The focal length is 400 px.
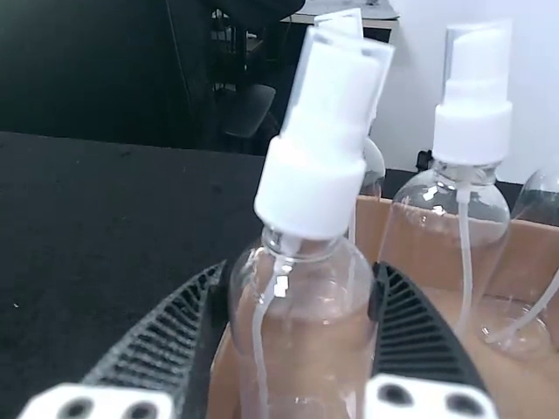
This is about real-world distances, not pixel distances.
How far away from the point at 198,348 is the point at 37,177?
0.821ft

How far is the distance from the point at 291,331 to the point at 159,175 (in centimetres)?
21.6

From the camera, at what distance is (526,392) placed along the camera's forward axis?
18.1 centimetres

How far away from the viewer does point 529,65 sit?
90.4 centimetres

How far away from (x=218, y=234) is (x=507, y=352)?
0.168 metres

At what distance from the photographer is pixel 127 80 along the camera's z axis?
0.576 metres

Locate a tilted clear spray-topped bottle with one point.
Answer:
(297, 341)

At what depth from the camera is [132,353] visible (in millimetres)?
88

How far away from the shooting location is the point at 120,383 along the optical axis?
0.081 meters

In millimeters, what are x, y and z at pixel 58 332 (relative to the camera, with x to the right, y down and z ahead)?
(-103, 60, 189)

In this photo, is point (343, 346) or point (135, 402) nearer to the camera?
point (135, 402)

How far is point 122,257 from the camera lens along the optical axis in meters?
0.229

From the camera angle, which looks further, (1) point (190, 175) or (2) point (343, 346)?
(1) point (190, 175)

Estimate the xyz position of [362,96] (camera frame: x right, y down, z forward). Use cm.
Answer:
(1.9, -2.4, 8.7)

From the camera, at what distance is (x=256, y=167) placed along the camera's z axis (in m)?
0.312

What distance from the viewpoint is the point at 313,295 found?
0.351 feet

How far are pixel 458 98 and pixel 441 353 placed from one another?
76 millimetres

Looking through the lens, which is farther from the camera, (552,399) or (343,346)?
(552,399)
